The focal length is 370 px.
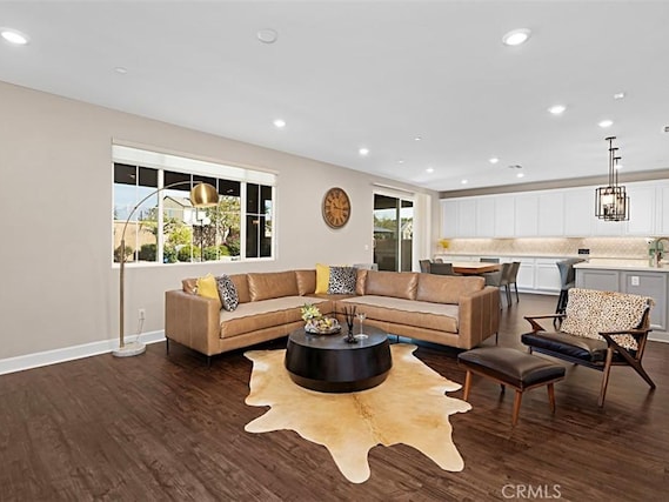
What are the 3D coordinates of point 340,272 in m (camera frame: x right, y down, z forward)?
(0.09, 0.33, 5.77)

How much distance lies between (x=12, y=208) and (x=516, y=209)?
9838mm

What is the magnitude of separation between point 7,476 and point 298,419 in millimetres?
1689

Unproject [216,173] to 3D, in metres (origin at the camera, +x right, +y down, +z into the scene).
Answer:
(-1.76, -1.16, 5.53)

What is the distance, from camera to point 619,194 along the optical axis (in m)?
5.67

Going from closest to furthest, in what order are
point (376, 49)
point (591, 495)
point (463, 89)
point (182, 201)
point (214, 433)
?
point (591, 495), point (214, 433), point (376, 49), point (463, 89), point (182, 201)

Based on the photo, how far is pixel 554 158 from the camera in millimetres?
6690

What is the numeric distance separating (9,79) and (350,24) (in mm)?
3418

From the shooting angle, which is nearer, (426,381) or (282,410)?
(282,410)

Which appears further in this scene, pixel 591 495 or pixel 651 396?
pixel 651 396

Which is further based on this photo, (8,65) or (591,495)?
(8,65)

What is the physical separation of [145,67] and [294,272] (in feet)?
10.8

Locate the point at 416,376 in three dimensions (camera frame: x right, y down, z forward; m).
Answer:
(0.79, 1.21, 3.54)

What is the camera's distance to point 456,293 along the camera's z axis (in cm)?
480

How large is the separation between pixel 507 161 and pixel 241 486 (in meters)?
6.91

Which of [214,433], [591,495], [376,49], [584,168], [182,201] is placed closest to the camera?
[591,495]

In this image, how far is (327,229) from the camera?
7242mm

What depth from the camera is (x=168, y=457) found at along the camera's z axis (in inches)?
87.7

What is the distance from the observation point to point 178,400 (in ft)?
9.93

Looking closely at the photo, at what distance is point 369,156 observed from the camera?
6.73 m

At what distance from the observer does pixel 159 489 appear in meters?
1.95

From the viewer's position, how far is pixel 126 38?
287 cm

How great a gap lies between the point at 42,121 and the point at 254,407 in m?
3.69
